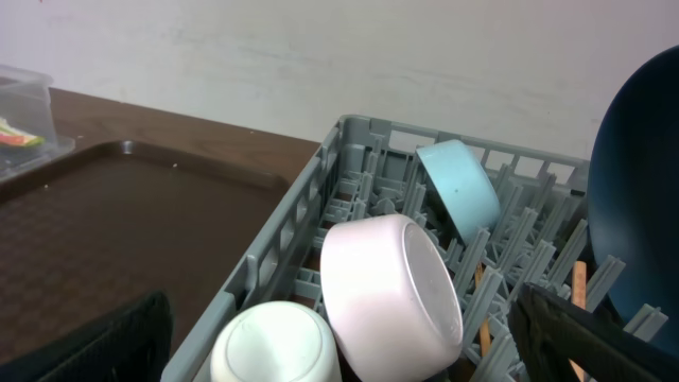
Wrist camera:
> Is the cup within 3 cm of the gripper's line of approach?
No.
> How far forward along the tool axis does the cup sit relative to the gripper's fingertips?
Ignoring sideways offset, the cup is ahead of the fingertips along the approach axis by 5 cm.
